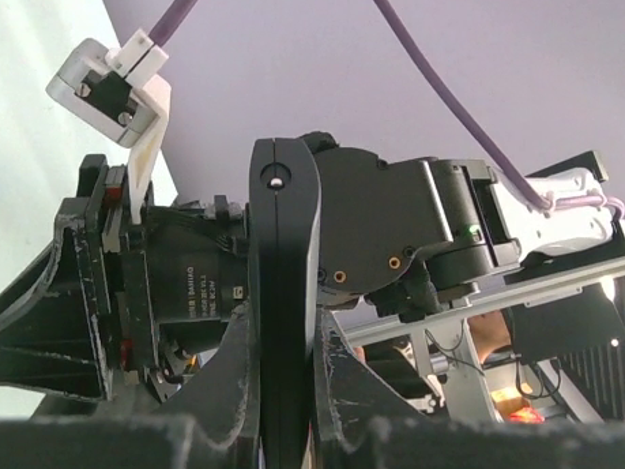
[request] Compute the depth of the point at (420, 30) in camera coordinates.
[reply] about 0.751 metres
[request] Compute the depth of the point at (263, 266) in camera coordinates.
[reply] about 0.093 metres
[request] Compute the depth of the point at (192, 57) in camera coordinates.
[reply] about 0.748 metres
